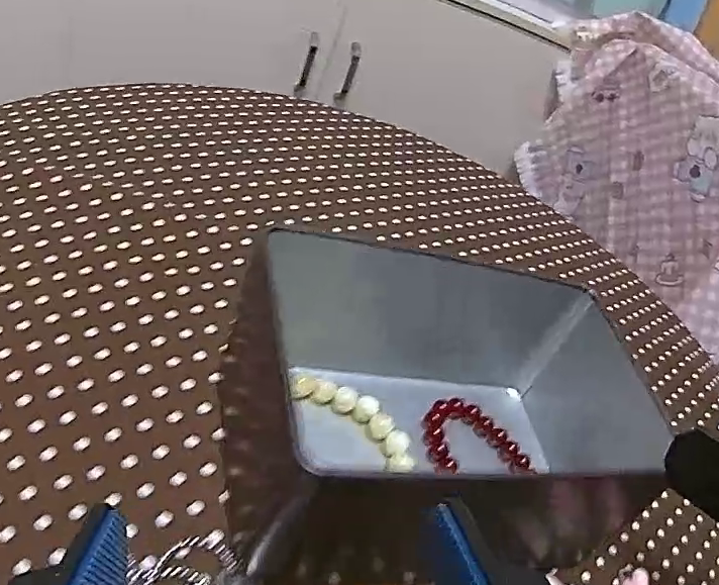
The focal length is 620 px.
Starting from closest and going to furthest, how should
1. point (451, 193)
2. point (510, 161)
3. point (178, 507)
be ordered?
point (178, 507) < point (451, 193) < point (510, 161)

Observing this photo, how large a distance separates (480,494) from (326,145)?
1.011 feet

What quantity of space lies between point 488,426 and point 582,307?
6.3cm

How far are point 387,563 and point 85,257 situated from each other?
17.8cm

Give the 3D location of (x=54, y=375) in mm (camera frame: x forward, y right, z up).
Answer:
(200, -107, -28)

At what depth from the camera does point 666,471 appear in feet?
0.47

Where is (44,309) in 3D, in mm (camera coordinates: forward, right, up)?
(221, -122, -5)

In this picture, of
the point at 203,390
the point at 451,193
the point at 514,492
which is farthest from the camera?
the point at 451,193

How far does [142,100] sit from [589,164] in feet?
2.87

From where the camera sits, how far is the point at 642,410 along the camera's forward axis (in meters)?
0.21

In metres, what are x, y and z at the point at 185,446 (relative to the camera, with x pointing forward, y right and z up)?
(0.201, -0.058, -0.052)

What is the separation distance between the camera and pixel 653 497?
0.627 feet

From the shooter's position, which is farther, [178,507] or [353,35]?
[353,35]

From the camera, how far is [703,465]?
134 mm

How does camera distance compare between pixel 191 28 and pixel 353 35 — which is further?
pixel 353 35

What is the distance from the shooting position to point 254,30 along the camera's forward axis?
2.868 ft

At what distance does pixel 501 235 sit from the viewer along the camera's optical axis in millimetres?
409

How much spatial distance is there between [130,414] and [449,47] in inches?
35.88

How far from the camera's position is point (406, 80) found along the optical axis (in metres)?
0.99

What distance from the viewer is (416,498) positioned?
148 mm

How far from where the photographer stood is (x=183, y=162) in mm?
340

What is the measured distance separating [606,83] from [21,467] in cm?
107.9

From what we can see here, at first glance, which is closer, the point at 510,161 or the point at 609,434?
the point at 609,434
